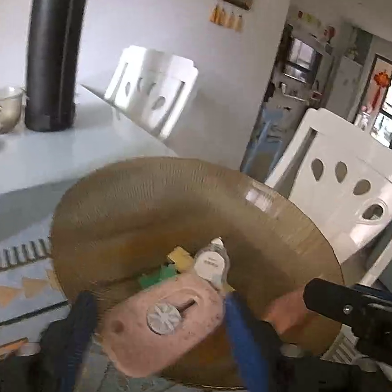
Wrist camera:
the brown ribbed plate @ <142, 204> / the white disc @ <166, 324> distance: 217 mm.
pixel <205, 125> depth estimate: 1439 mm.
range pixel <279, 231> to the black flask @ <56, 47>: 461 mm.
